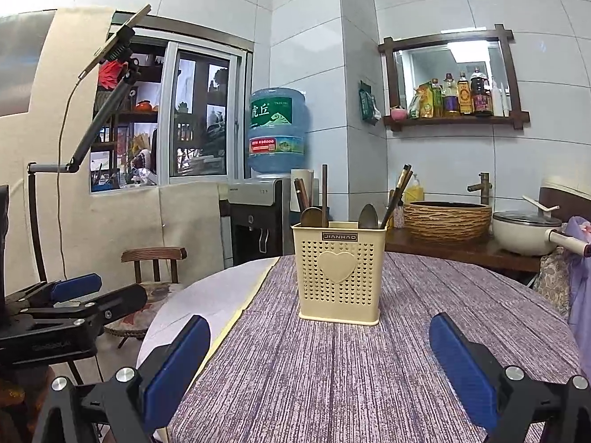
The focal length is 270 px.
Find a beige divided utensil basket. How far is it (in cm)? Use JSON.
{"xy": [339, 260], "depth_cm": 40.4}
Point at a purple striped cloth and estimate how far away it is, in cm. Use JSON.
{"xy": [322, 424], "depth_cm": 21.7}
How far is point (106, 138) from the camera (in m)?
0.878
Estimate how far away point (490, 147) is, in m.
1.079
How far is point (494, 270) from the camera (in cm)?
79.2
